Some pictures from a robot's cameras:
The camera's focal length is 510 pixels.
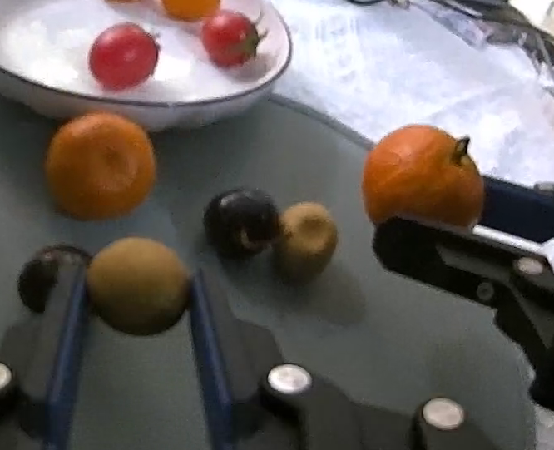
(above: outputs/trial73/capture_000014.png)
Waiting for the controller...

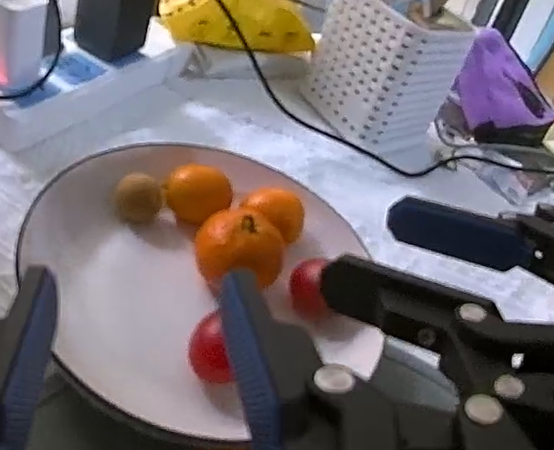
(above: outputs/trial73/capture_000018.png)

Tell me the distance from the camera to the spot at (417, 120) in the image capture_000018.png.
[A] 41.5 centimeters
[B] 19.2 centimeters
A
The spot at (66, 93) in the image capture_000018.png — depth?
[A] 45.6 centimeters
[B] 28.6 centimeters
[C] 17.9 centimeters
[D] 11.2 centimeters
B
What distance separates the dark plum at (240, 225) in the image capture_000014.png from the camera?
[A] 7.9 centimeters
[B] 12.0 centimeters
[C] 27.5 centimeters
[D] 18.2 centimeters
D
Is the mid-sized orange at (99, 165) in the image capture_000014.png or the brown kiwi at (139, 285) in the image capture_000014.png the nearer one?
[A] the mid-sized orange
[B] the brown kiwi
B
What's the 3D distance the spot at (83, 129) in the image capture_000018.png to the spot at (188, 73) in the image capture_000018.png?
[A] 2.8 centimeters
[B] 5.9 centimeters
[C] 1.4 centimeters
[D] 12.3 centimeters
D
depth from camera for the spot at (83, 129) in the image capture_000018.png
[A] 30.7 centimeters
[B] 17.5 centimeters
A
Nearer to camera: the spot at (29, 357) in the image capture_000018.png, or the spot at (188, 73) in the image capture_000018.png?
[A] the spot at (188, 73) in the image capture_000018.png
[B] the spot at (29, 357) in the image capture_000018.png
B
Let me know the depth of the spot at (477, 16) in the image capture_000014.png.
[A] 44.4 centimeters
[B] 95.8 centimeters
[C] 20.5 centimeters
A
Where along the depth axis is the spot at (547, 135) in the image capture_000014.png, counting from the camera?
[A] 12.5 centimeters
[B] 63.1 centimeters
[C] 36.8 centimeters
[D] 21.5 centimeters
C
